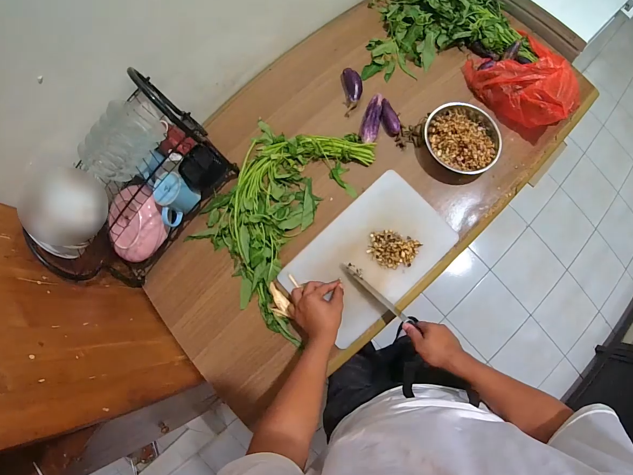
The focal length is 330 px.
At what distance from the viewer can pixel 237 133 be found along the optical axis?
0.85m

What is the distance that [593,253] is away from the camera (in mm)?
1227

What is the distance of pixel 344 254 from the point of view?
2.423ft

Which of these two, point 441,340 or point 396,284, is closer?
point 441,340

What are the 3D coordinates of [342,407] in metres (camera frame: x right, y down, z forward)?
(0.049, 0.360, 0.636)

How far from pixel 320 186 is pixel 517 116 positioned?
52.0 centimetres

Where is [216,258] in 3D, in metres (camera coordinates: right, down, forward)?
(-0.248, 0.051, 0.799)

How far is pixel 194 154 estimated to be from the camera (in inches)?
28.04

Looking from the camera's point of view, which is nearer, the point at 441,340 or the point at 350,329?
the point at 441,340

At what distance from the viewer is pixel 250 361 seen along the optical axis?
0.74m

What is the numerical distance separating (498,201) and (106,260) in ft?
3.43

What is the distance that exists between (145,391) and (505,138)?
1.00 m

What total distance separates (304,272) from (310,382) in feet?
0.92

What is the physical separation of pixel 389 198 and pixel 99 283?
2.425 feet

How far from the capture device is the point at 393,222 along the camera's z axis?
0.73 m

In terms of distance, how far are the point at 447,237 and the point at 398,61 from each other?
1.627ft

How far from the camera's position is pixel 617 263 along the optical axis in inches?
46.14

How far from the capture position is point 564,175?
4.283 ft

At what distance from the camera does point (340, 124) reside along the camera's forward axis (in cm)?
79.9

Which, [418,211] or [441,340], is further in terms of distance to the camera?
[418,211]

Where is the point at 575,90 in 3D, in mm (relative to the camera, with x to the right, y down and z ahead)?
(625, -378, 569)
